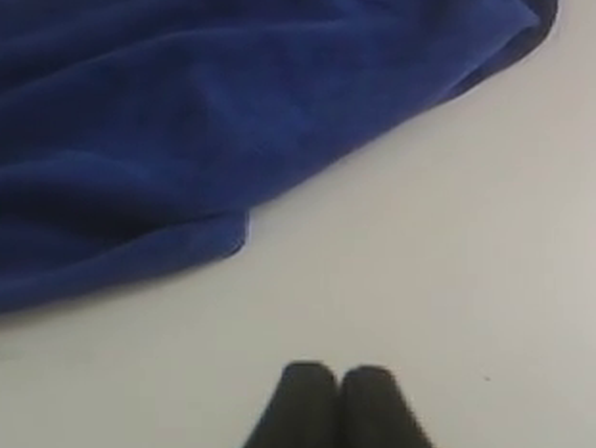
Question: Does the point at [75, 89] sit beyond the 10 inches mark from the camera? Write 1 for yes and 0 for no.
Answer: 1

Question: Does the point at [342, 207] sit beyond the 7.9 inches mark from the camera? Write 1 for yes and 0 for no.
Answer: 1

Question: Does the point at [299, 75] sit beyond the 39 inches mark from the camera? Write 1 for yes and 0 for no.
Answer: 0

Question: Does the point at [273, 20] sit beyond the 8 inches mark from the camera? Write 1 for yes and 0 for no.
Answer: 1

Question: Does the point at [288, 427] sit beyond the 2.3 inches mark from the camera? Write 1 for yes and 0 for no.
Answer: 1

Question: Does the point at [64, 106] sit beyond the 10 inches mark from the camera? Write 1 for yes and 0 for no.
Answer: 1

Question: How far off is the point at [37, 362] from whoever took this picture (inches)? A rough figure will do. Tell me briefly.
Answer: Looks like 15 inches.

